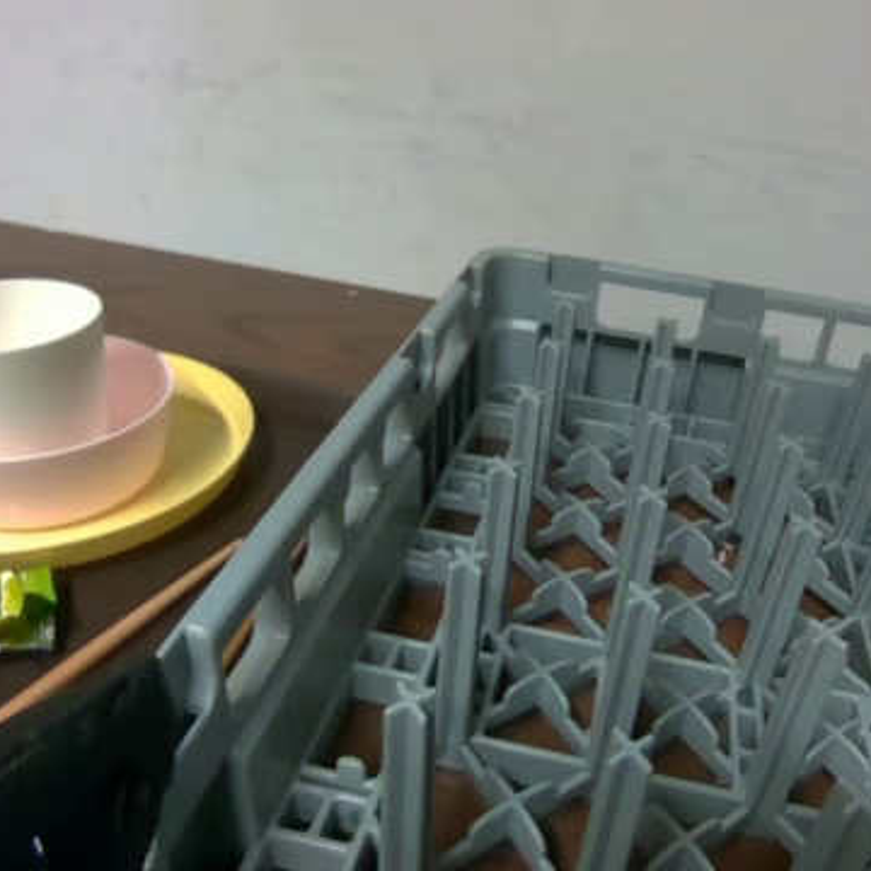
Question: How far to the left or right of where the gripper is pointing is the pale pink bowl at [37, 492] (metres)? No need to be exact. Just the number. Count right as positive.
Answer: -0.21

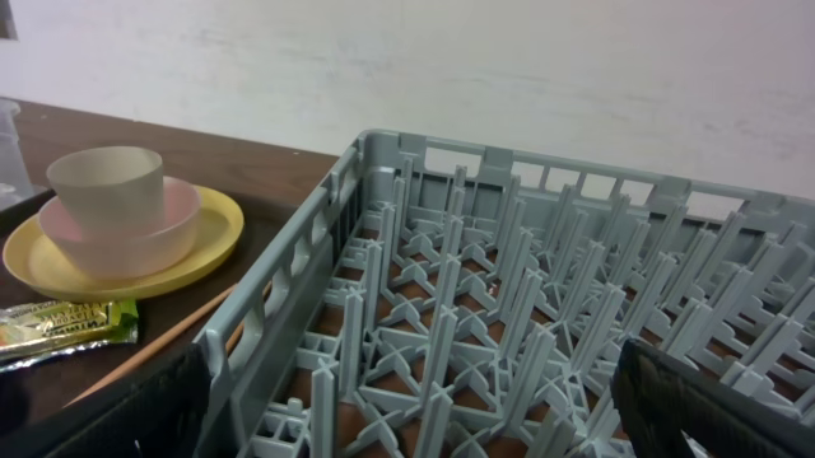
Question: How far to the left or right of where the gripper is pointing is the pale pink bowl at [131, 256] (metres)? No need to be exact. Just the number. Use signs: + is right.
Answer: -0.22

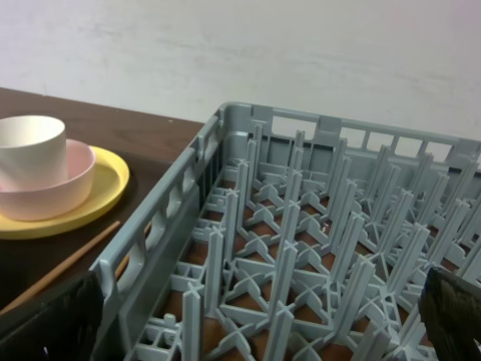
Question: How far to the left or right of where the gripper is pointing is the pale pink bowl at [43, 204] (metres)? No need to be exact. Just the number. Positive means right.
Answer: -0.21

